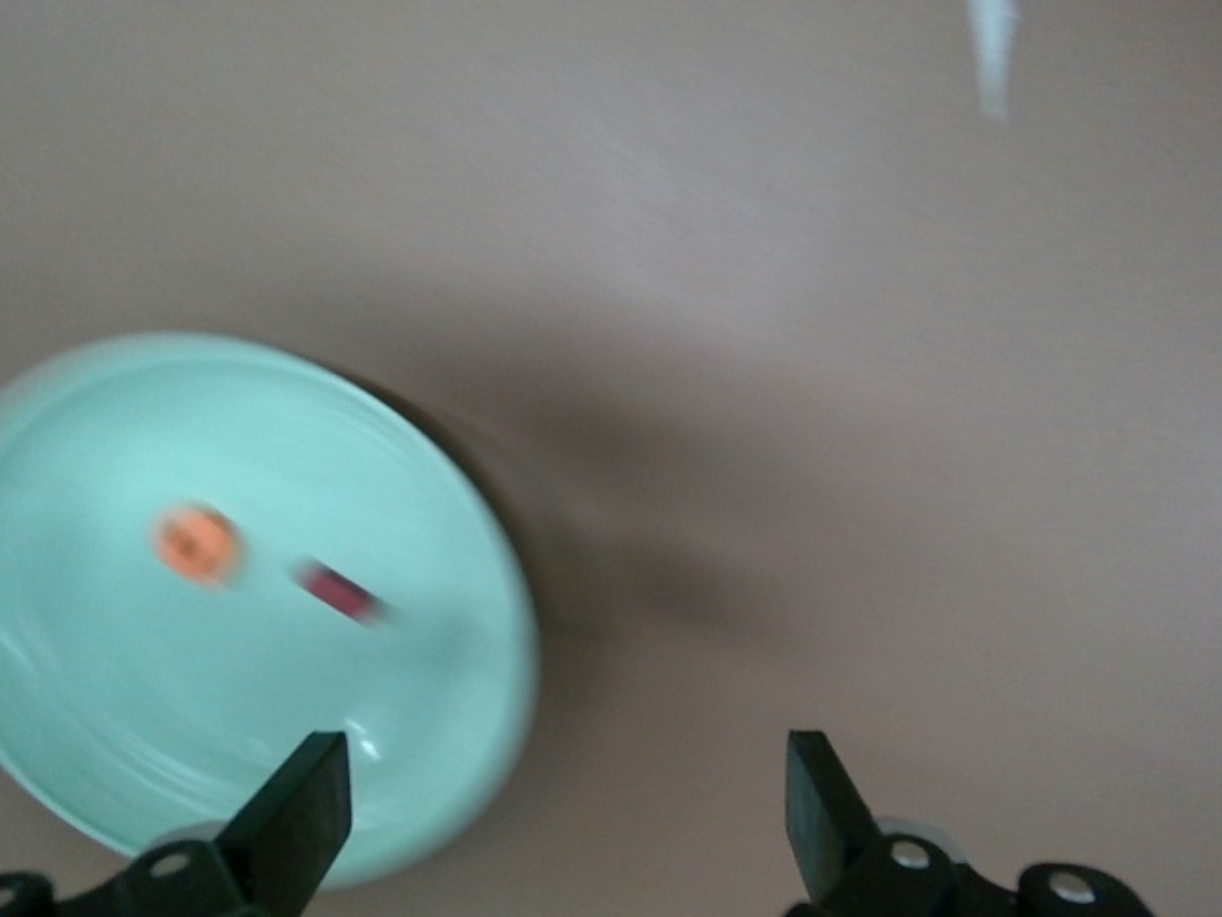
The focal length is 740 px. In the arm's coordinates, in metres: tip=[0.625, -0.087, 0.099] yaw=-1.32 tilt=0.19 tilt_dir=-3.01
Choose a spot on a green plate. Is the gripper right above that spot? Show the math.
Green plate: at (117, 765)
Where the gripper would land: (594, 558)
Gap right in the picture ≈ -0.180 m
Gap up in the picture ≈ -0.074 m
Picture right, in the arm's axes = (cos(yaw), sin(yaw)) = (cos(-1.32), sin(-1.32)) = (0.248, -0.969)
Picture up, in the arm's axes = (-sin(yaw), cos(yaw)) = (0.969, 0.248)
Move = gap right * picture right + gap up * picture up = -0.180 * (0.248, -0.969) + (-0.074) * (0.969, 0.248) = (-0.116, 0.156) m
Target = tip + move = (0.625, -0.087) + (-0.116, 0.156) = (0.509, 0.069) m
Length of the move = sqrt((-0.116)^2 + 0.156^2) = 0.194 m
Lined up (within 0.02 m)? 0.194 >= 0.02, so no
